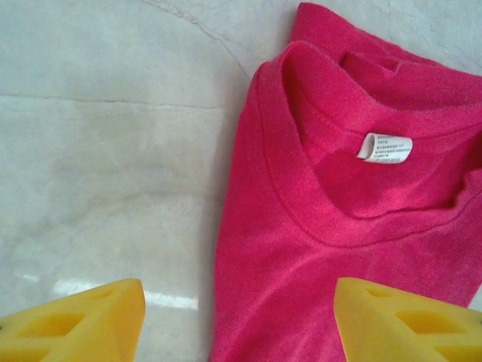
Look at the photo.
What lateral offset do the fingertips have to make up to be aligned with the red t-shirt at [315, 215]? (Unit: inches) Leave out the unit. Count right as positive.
1.6
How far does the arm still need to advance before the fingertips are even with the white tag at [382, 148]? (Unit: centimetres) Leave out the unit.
7.9
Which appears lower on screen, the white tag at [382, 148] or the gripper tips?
the gripper tips
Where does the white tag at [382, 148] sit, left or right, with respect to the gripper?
right
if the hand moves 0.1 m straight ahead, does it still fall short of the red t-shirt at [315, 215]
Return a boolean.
false
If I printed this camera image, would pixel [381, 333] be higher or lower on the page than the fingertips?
lower
